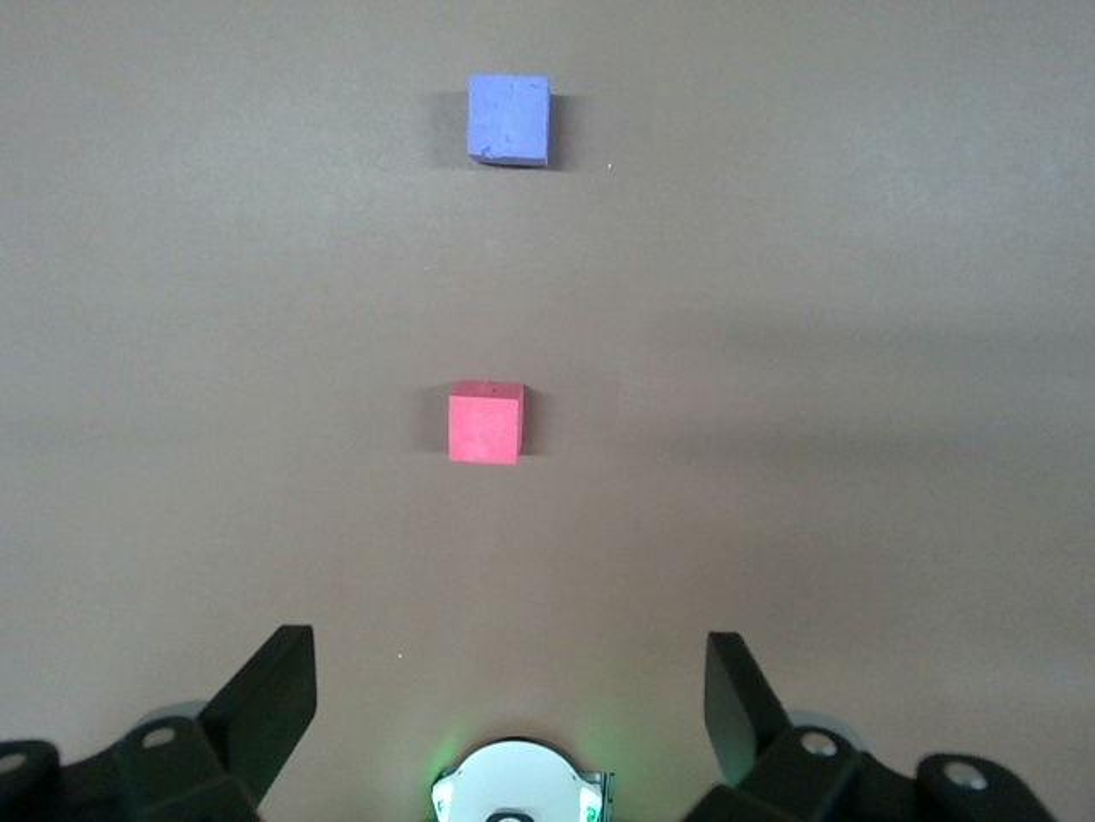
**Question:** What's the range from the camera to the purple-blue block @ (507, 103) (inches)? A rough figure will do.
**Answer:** 20 in

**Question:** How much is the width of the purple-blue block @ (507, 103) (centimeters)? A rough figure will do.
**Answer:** 6 cm

